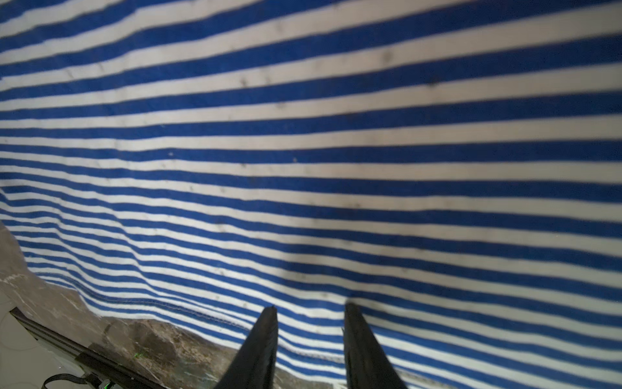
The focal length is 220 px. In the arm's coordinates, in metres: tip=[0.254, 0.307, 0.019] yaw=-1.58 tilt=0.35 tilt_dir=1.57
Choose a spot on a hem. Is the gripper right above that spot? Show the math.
Hem: pixel (171, 308)
Spot straight below the gripper: (317, 302)
Error right in the image ≈ -0.104 m
Error up in the image ≈ -0.046 m
Image right, in the arm's axes = (cos(yaw), sin(yaw)) = (cos(-1.58), sin(-1.58)) = (-0.009, -1.000)
Image up, in the arm's axes = (-sin(yaw), cos(yaw)) = (1.000, -0.009)
Move = error right × image right + error up × image up = -0.104 × (-0.009, -1.000) + (-0.046) × (1.000, -0.009) = (-0.045, 0.104) m
Target = tip + move = (0.254, 0.307) + (-0.045, 0.104) = (0.209, 0.411) m
Length of the move = √((-0.045)² + 0.104²) = 0.113 m
Lined up (within 0.02 m)? 0.113 ≥ 0.02, so no
